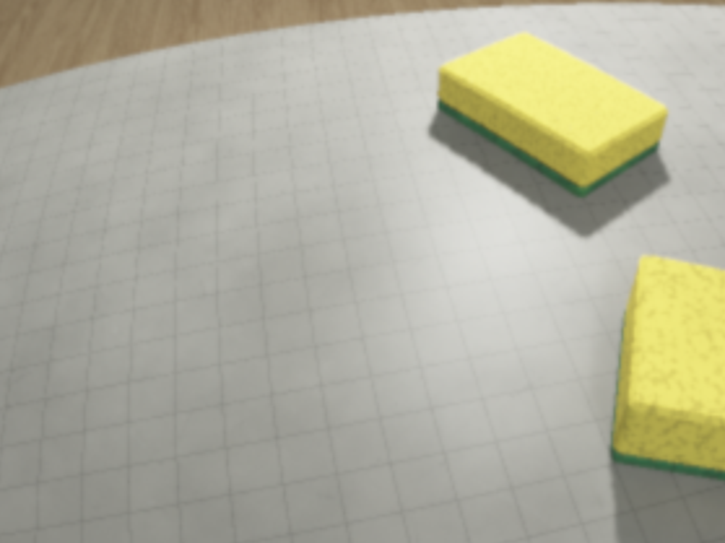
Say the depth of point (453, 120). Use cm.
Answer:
36.0
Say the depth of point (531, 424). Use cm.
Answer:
23.6
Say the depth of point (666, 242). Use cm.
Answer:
29.2
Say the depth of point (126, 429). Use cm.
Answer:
24.8
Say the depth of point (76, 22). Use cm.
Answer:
218.2
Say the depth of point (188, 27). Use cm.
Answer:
204.6
